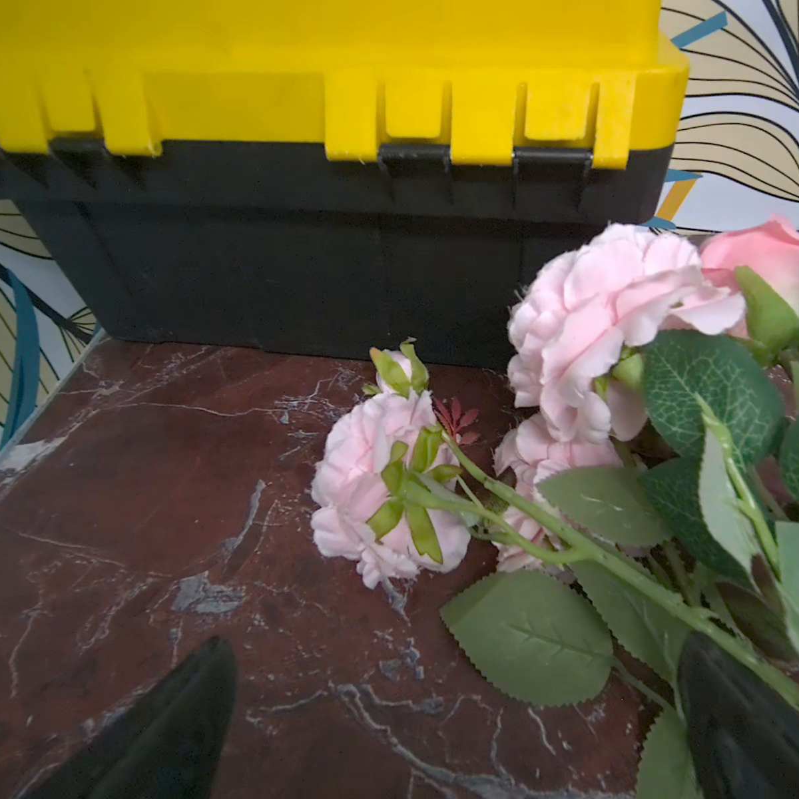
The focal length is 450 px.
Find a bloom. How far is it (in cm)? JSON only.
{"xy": [622, 289], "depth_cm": 13.5}
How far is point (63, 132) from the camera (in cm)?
19.6
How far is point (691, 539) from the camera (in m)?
0.128
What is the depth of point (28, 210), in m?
0.241
